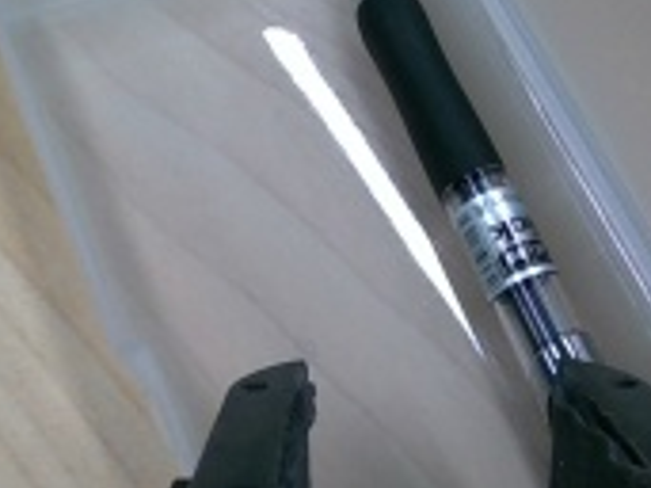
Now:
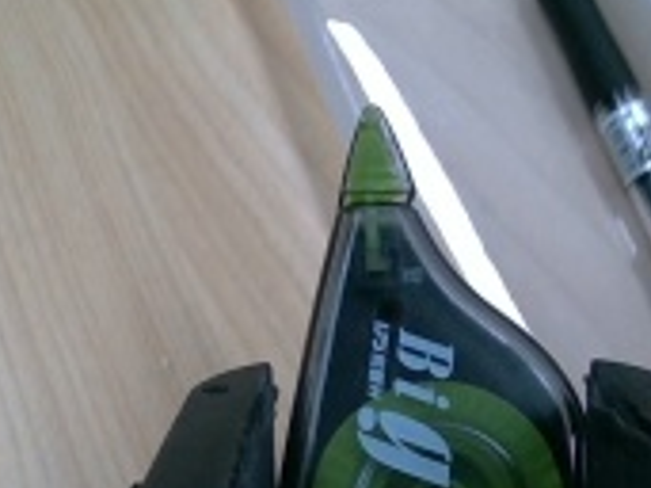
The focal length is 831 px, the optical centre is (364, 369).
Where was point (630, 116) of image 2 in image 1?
[488, 208]
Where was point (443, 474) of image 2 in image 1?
out of view
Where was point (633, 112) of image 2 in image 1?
[494, 202]
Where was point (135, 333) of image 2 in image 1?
out of view
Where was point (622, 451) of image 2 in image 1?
on the gripper
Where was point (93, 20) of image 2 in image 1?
out of view
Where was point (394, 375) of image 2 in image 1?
out of view
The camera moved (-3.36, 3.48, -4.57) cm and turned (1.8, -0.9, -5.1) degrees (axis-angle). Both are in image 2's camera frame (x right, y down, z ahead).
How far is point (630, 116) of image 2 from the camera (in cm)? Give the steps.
In image 1: (488, 208)
Lens distortion: small
With the camera's turn undone = (488, 208) rotated by (-1.8, 0.9, 5.1) degrees = (513, 247)
Disparity in y = 247 − 116 = 131 px
Pixels from centre = 247 − 369 = -122 px
Depth = (focal length × move down − pixels from centre × move ahead) ÷ disparity = (831 × 3.48 − (-122) × (-4.57)) ÷ 131 = (2891.88 − 557.54) ÷ 131 = 2334.34 ÷ 131 = 17.8 cm
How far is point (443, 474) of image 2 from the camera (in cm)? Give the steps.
In image 1: out of view, so can't triangulate
Depth by eye ≈ 8.6 cm
